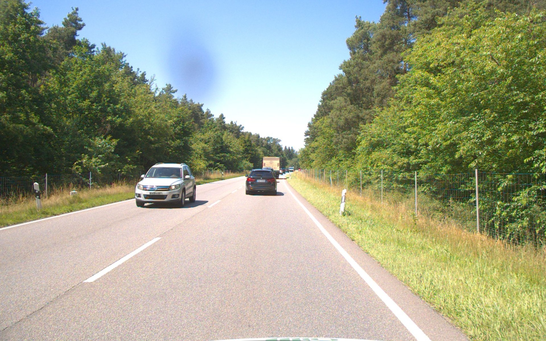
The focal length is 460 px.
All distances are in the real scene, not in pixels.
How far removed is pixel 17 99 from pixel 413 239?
25908 mm

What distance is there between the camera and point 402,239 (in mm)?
9135

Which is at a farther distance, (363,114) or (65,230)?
(363,114)

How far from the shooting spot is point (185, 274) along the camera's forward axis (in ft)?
21.9

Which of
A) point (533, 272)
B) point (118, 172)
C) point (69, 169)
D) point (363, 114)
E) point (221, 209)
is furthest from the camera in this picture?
point (363, 114)

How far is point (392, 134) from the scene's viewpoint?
29.7m

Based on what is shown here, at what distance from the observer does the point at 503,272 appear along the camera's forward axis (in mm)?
6769

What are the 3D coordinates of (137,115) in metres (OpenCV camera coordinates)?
(-12.41, -4.40, 40.77)

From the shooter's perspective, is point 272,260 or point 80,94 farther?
point 80,94

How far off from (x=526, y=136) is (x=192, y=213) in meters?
10.2

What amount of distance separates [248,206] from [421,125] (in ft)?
27.0

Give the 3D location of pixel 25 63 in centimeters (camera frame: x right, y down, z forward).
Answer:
(-1542, -606, 2810)

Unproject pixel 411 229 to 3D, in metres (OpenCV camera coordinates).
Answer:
(3.43, 1.51, 11.74)

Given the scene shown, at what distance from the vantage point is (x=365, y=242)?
925cm

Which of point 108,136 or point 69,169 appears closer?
point 69,169

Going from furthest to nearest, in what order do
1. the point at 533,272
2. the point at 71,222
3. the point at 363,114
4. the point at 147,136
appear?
the point at 363,114 → the point at 147,136 → the point at 71,222 → the point at 533,272

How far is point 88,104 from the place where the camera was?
34.2 meters

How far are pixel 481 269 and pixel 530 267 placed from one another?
772 millimetres

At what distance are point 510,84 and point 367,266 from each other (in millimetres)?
10559

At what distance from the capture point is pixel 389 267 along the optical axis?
7.19m

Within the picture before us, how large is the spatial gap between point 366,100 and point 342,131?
5454mm

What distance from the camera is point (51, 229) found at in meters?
11.1

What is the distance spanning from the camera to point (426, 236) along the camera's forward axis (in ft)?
34.7
